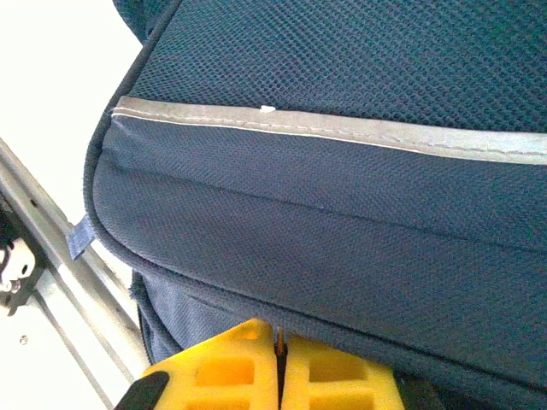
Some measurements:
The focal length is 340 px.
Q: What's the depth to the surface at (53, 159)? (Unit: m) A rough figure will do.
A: The surface at (53, 159) sits about 0.31 m away.
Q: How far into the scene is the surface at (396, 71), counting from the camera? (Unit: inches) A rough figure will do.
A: Estimated at 4 in.
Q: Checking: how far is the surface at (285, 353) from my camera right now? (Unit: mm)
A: Maybe 71 mm.
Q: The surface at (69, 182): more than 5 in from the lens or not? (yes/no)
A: yes
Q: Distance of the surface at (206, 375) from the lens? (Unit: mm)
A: The camera is 68 mm from the surface at (206, 375).
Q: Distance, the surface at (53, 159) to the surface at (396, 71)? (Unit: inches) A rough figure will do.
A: Best guess: 13 in.
